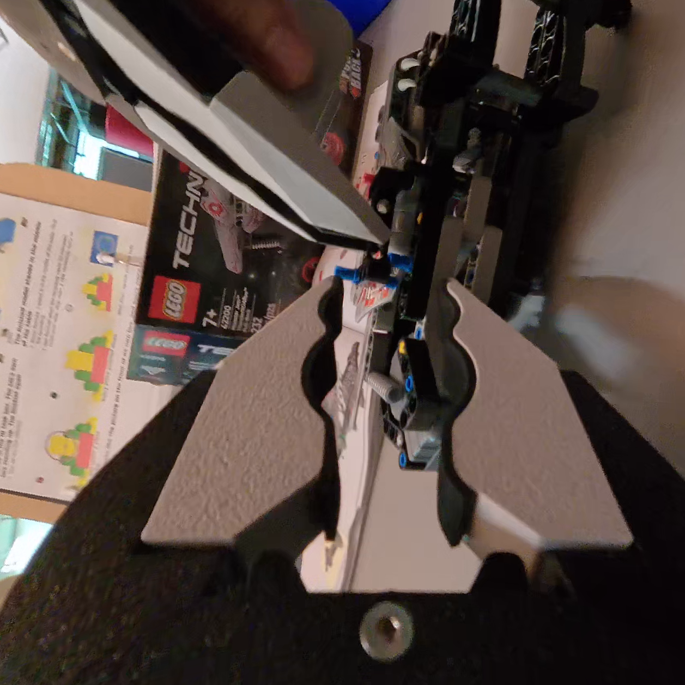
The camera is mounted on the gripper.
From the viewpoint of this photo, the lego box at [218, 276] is 340 millimetres away.
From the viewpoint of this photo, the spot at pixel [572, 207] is 159 millimetres away.
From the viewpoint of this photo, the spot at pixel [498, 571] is 58 millimetres away.
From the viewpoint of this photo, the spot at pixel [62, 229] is 449 millimetres away.
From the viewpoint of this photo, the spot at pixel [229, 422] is 86 millimetres away.
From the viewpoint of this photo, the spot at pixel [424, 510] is 221 millimetres away.
